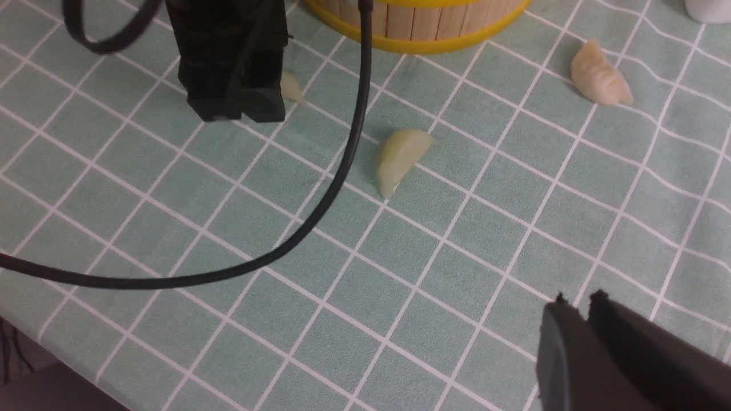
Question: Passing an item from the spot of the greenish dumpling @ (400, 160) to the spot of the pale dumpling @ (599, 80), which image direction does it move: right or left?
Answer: right

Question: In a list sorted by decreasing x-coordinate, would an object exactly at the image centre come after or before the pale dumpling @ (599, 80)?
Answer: after

